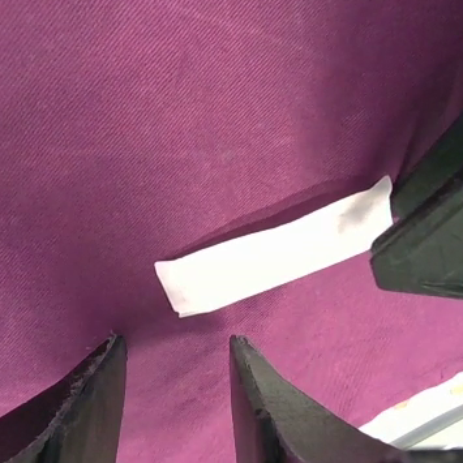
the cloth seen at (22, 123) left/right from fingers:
3 centimeters to the left
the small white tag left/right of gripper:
right
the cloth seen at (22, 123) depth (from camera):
11 centimeters
